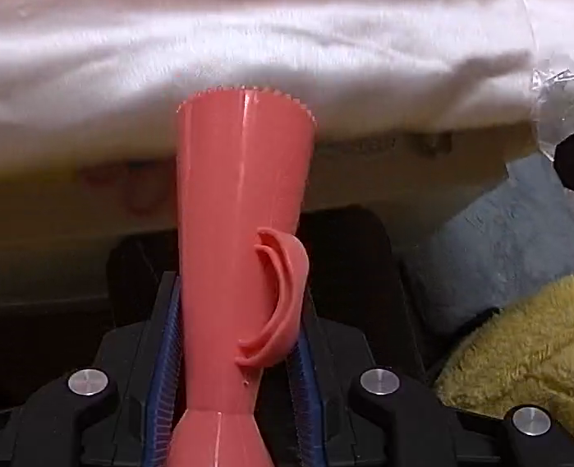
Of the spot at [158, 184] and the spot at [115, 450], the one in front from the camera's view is the spot at [115, 450].
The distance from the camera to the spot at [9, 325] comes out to 0.475 metres.
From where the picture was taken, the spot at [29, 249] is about 0.306 metres away.
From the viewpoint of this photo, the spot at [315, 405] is 0.079 metres away.
